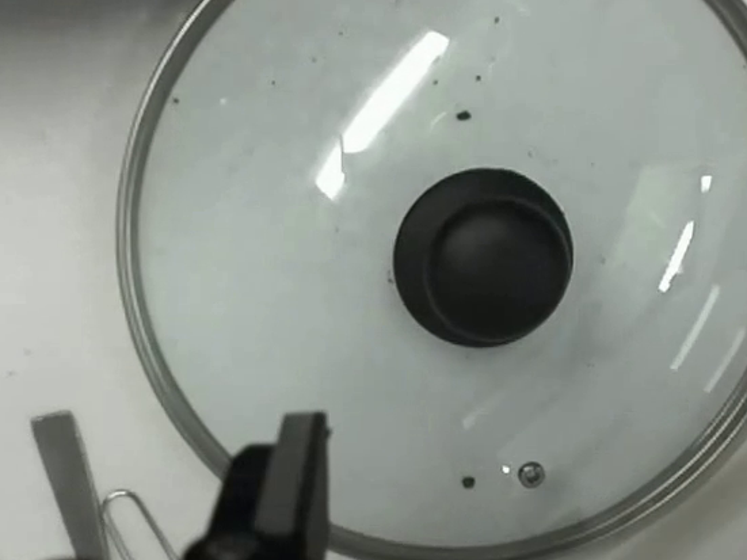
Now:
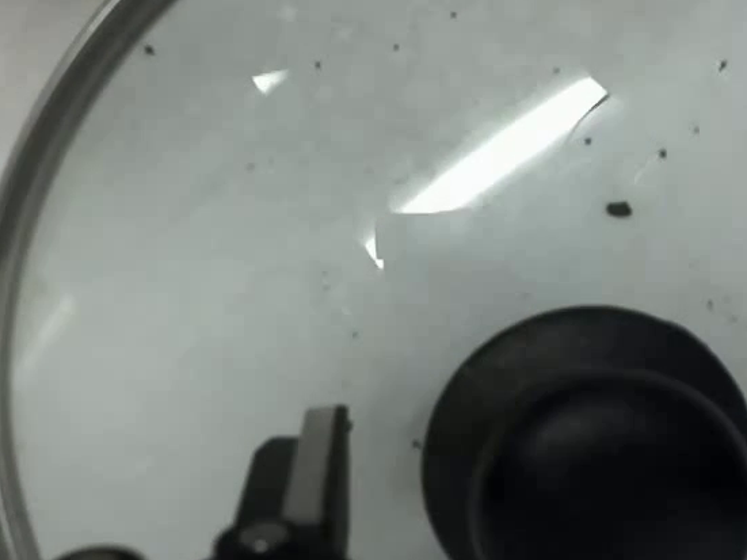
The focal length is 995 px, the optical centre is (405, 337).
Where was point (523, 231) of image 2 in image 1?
[414, 143]
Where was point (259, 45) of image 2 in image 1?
[237, 81]
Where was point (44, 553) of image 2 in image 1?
[195, 407]
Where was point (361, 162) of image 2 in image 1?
[313, 129]
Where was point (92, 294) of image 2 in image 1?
[182, 249]
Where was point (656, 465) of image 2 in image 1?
[511, 239]
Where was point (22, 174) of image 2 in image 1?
[124, 191]
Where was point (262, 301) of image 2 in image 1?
[280, 225]
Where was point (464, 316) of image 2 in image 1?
[395, 200]
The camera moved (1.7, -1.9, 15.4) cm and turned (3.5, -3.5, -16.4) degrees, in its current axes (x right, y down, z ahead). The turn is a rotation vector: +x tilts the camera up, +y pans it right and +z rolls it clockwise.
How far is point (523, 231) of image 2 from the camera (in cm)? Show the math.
In image 1: (414, 143)
Lens distortion: small
Corrected for the turn = (414, 143) rotated by (-3.5, 3.5, 16.4) degrees = (519, 223)
Shift in y = 223 - 231 = -8 px, too small to triangulate
Depth by eye ≈ 20.7 cm
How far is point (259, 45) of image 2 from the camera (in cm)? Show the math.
In image 1: (237, 81)
Lens distortion: small
Corrected for the turn = (237, 81) rotated by (-3.5, 3.5, 16.4) degrees = (369, 118)
Shift in x = 369 - 259 = 110 px
Pixels from centre = 369 - 405 = -36 px
Depth = (focal length · move right - pixels from centre · move ahead) / shift = (995 · 1.7 - (-36) · 15.4) / 110 = (1691.5 - (-554.4)) / 110 = 2245.9 / 110 = 20.4 cm
